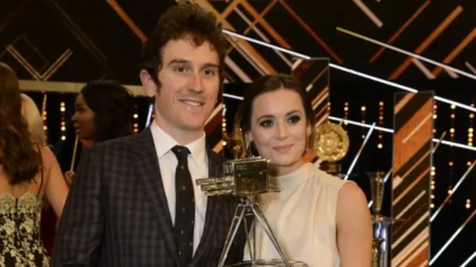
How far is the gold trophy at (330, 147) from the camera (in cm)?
416.8
